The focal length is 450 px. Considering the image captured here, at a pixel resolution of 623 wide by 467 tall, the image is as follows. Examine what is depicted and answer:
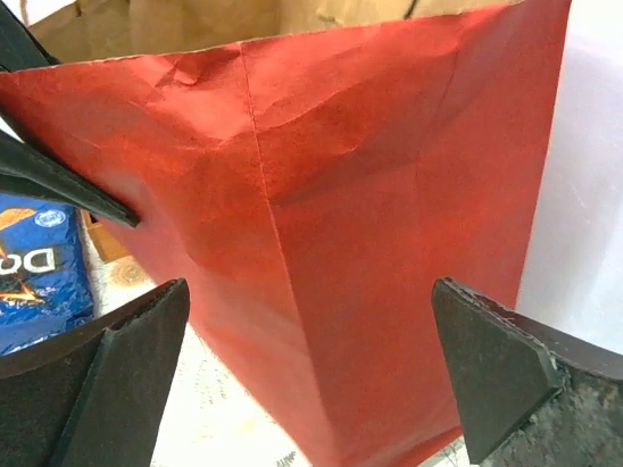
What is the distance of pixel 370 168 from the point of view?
137 millimetres

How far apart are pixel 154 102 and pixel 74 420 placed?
80 mm

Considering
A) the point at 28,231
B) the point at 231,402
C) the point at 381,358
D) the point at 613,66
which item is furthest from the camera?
the point at 28,231

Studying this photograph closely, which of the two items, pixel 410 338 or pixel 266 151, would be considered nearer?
pixel 266 151

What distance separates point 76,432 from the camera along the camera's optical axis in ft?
0.261

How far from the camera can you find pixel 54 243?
455 millimetres

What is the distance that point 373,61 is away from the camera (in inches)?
4.76

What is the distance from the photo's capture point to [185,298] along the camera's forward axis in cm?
14.6

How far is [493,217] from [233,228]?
10.8 cm

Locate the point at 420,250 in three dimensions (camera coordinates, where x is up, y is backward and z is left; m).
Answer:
(-0.006, -0.168, -0.041)

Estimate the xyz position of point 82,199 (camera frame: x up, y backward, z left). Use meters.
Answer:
(0.012, -0.157, 0.081)

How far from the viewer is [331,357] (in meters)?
0.175

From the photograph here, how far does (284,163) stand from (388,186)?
0.040 m

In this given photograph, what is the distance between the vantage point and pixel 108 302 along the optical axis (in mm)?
424

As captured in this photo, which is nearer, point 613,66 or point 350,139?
point 350,139

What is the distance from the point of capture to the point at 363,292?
0.163m

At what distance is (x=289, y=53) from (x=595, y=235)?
0.809ft

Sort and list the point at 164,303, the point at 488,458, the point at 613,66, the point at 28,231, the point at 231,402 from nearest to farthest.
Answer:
the point at 488,458 < the point at 164,303 < the point at 613,66 < the point at 231,402 < the point at 28,231

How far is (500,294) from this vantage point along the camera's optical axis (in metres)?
0.217

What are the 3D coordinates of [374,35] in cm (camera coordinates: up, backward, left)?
(5.3, -11.9, -1.7)

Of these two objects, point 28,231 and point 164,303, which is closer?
point 164,303

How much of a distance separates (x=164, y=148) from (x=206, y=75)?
0.026 metres
